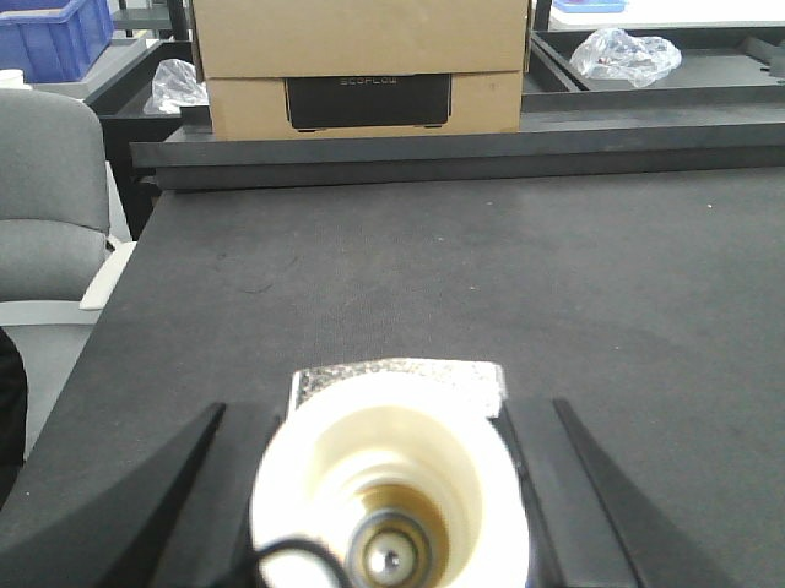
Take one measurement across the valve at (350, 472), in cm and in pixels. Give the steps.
Physical span ≈ 3.9 cm
Edge pixels: (256, 472), (516, 472)
Span in pixels = 516 - 256 = 260 px
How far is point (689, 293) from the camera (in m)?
0.721
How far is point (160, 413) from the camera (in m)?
0.568
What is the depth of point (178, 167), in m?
0.887
